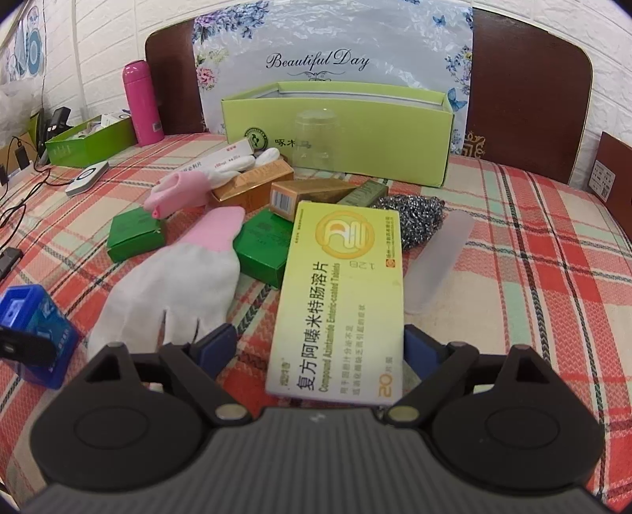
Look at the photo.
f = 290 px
When the yellow medicine carton at (339, 331) and the brown headboard at (532, 79) are compared by camera distance, the farther is the brown headboard.
The width of the yellow medicine carton at (339, 331) is 6.5 cm.
